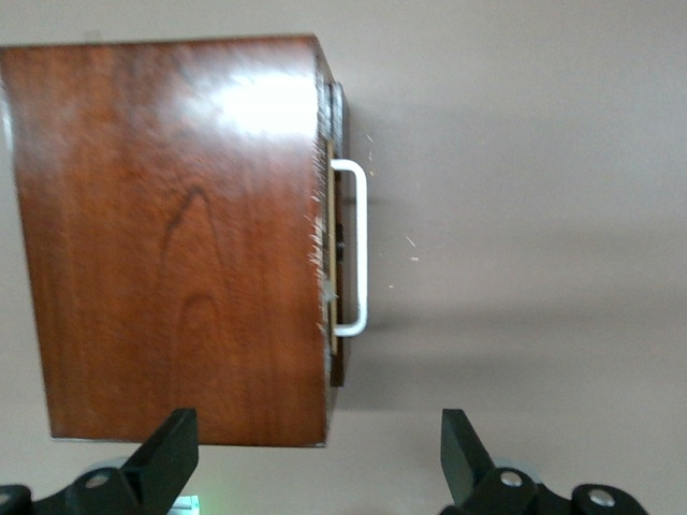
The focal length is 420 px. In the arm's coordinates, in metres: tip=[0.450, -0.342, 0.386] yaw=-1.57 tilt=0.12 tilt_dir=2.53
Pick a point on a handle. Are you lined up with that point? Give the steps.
Handle: at (362, 247)
Spot straight below the gripper: (360, 253)
Error right in the picture ~ 0.009 m
Error up in the picture ~ 0.032 m
Picture right, in the arm's axes = (cos(yaw), sin(yaw)) = (cos(-1.57), sin(-1.57)) = (0.001, -1.000)
Picture up, in the arm's axes = (-sin(yaw), cos(yaw)) = (1.000, 0.001)
Move = error right * picture right + error up * picture up = 0.009 * (0.001, -1.000) + 0.032 * (1.000, 0.001) = (0.032, -0.009) m
New position = tip + move = (0.450, -0.342) + (0.032, -0.009) = (0.482, -0.351) m
Length of the move = sqrt(0.032**2 + (-0.009)**2) = 0.033 m
Lined up (within 0.02 m)? 0.033 >= 0.02, so no
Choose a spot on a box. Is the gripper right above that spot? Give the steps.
Box: at (171, 235)
Spot straight below the gripper: (360, 253)
Error right in the picture ~ -0.147 m
Error up in the picture ~ 0.052 m
Picture right, in the arm's axes = (cos(yaw), sin(yaw)) = (cos(-1.57), sin(-1.57)) = (0.001, -1.000)
Picture up, in the arm's axes = (-sin(yaw), cos(yaw)) = (1.000, 0.001)
Move = error right * picture right + error up * picture up = -0.147 * (0.001, -1.000) + 0.052 * (1.000, 0.001) = (0.052, 0.147) m
New position = tip + move = (0.450, -0.342) + (0.052, 0.147) = (0.502, -0.195) m
Length of the move = sqrt(0.052**2 + 0.147**2) = 0.156 m
Lined up (within 0.02 m)? 0.156 >= 0.02, so no
